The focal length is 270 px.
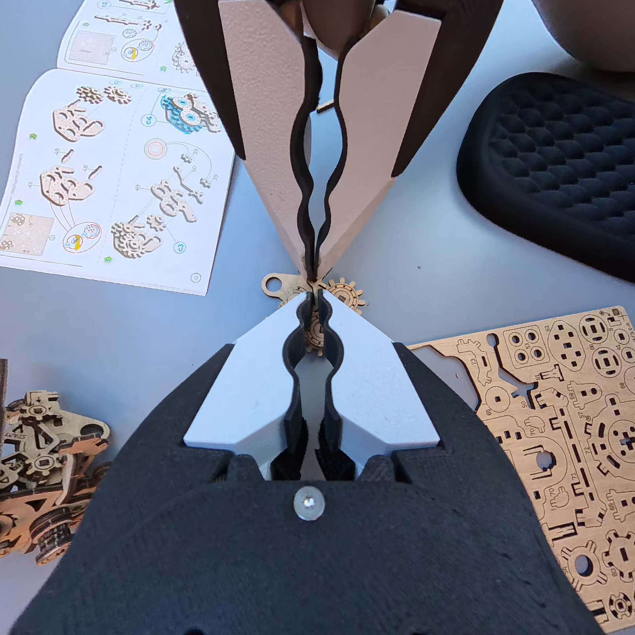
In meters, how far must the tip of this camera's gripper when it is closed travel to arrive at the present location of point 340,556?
0.122

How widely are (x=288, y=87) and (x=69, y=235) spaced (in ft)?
0.568

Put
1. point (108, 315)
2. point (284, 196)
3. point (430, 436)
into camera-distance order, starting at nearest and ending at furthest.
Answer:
1. point (430, 436)
2. point (284, 196)
3. point (108, 315)

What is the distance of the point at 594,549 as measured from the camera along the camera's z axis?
14.8 cm

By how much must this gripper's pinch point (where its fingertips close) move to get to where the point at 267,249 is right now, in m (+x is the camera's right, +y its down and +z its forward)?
(-0.032, -0.031, 0.024)

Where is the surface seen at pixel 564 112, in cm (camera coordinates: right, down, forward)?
(17.5, -14.5, 18.8)

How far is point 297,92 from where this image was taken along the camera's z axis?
0.286 feet

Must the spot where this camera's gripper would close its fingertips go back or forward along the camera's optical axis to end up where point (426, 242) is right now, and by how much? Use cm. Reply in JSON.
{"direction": "forward", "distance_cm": 3.1}

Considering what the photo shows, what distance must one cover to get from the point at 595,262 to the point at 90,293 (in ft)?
1.083

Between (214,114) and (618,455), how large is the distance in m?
0.339

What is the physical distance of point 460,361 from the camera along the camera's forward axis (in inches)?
6.61

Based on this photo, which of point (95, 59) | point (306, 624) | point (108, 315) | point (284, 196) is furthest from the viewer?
point (95, 59)

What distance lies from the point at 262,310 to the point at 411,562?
5.59 inches

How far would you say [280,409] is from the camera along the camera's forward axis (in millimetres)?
72

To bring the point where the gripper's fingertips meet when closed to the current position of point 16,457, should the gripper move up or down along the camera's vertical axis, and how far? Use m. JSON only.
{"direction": "down", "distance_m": 0.074}

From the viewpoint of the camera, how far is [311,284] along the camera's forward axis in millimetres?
163

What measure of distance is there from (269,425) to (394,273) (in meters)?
0.139

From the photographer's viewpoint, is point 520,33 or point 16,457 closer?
point 16,457

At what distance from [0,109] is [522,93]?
1.207ft

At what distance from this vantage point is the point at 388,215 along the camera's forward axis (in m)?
0.186

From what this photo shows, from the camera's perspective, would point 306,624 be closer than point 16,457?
Yes

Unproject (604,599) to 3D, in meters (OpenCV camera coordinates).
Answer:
(0.154, 0.152, 0.143)

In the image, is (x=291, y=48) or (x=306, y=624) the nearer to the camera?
(x=306, y=624)

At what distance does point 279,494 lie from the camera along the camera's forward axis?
0.052 meters

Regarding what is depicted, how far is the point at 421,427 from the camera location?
68 millimetres

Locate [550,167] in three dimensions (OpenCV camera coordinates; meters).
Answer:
(0.157, -0.101, 0.180)

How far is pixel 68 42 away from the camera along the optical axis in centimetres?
19.6
